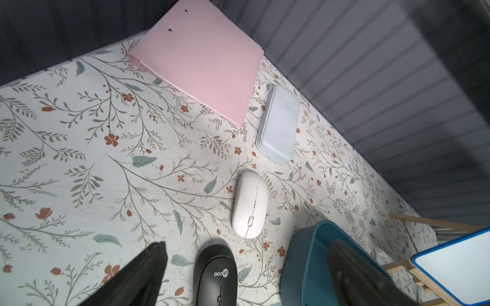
The fingertips lie closer to one of the white mouse @ column 252, row 192 and the black mouse @ column 215, row 268: the black mouse.
Along the camera's viewing axis, the dark teal storage box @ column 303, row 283 is 0.24 metres out.
Relative to my fingers, the pink folder is on my left.
Moving straight along its axis, the tool tip reaches the level of the pink folder after 0.37 metres.
To grasp the dark teal storage box, the jaws have to slide right.
